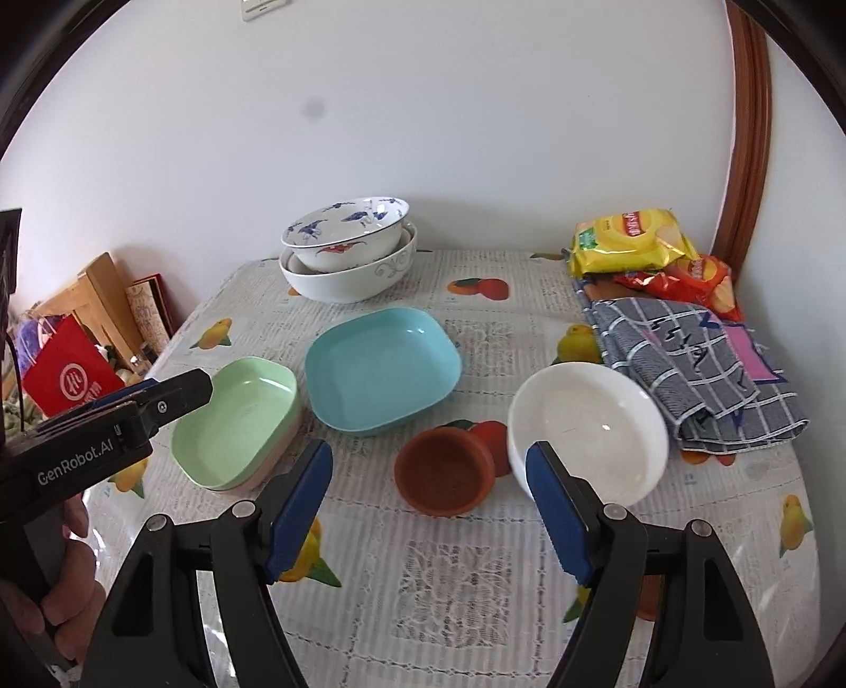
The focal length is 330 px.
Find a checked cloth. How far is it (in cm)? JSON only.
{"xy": [692, 365], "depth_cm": 26.4}
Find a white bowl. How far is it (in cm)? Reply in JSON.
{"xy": [590, 426], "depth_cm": 23.9}
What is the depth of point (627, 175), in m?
0.399
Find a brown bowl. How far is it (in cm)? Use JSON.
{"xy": [444, 479], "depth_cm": 23.6}
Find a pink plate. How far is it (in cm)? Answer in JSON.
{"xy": [264, 465], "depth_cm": 23.3}
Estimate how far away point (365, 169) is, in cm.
45.3
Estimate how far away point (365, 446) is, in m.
0.273
